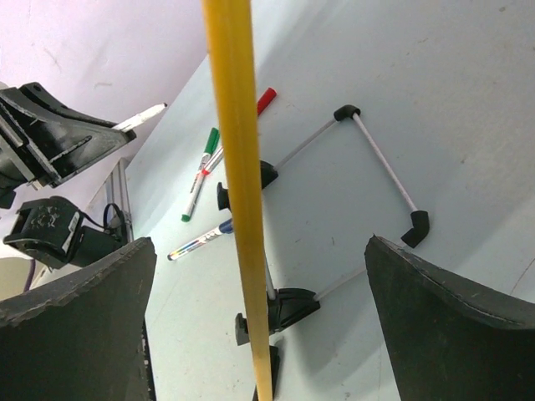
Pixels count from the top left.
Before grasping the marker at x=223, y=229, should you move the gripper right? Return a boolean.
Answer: false
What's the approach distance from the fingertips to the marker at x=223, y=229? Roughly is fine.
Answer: Estimated 6in.
